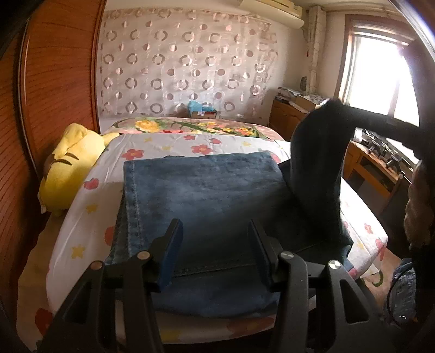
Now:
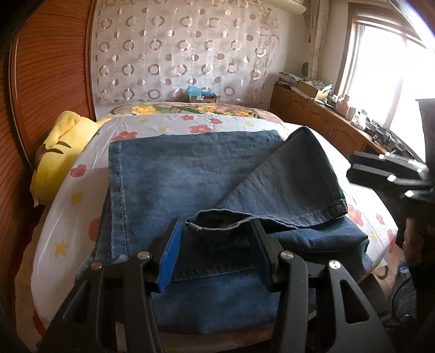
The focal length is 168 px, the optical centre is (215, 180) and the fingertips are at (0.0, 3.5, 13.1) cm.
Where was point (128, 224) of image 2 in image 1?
[143, 232]
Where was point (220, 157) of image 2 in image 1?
[218, 176]
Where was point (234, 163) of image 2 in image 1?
[231, 181]
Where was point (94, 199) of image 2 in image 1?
[108, 210]
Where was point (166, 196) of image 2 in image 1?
[173, 210]
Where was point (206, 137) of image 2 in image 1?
[206, 160]
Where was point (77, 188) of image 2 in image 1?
[92, 200]
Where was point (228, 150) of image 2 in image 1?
[226, 170]
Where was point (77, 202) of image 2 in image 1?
[92, 211]
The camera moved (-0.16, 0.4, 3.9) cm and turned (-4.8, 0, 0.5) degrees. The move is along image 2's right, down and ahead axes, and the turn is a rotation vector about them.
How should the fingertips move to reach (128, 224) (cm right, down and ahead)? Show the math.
In image 1: (143, 232)
Lens distortion: too large to triangulate
Estimated depth: about 13.6 cm
Right of the camera: about -8.1 cm
Down from the camera: about 4.1 cm
From the fingertips = (right, down, depth) - fingertips = (-8.1, 4.1, 13.6) - (0.0, 3.5, 13.1) = (-8.1, 0.6, 0.5) cm
Between the fingers? no
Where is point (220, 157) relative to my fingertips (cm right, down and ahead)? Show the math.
In image 1: (218, 176)
Lens distortion: small
With the camera's turn undone = (218, 176) rotated by (4.8, 0, -0.5) degrees = (218, 162)
Parallax in y = 162 - 157 = 5 px, too small to triangulate
Estimated depth: about 21.7 cm
Right of the camera = (x - centre x) * depth / focal length = (220 - 215) * 21.7 / 168 = 0.6 cm
Down from the camera = (y - centre y) * depth / focal length = (157 - 180) * 21.7 / 168 = -3.0 cm
From the fingertips = (right, down, depth) - fingertips = (0.6, -3.0, 21.7) - (0.0, 3.5, 13.1) = (0.6, -6.5, 8.6) cm
Between the fingers? no
